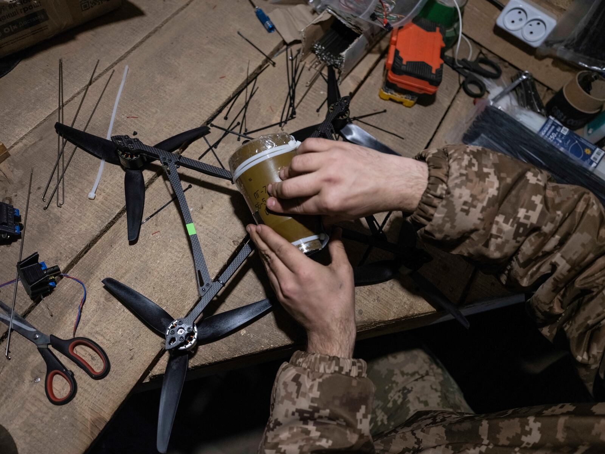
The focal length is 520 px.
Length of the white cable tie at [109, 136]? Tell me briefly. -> Best guess, 195 mm.
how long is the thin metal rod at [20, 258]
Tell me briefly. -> close to 250 mm
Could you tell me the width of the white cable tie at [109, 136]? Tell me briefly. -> 5 mm wide.
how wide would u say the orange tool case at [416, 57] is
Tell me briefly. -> roughly 89 mm
